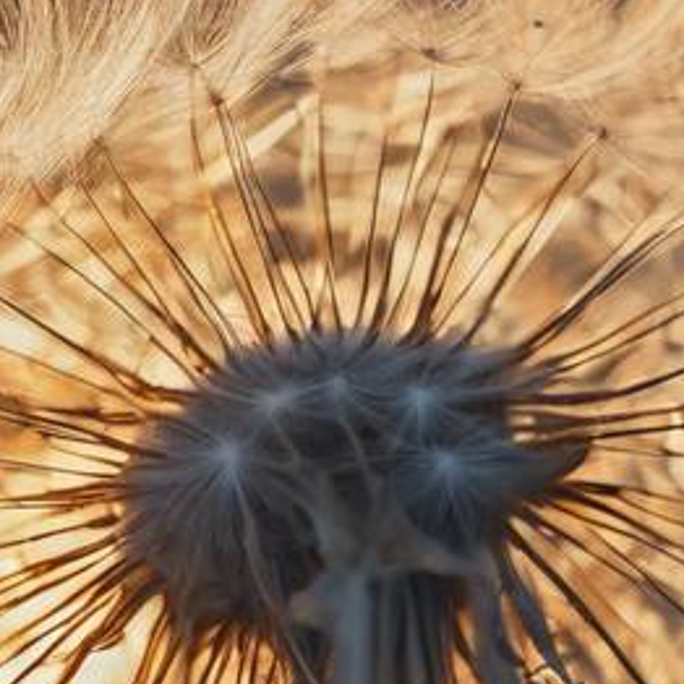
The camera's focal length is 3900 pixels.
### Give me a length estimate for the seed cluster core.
It measures roughly 1.5 cm.

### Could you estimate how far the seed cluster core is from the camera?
The seed cluster core sits about 12.7 cm away.

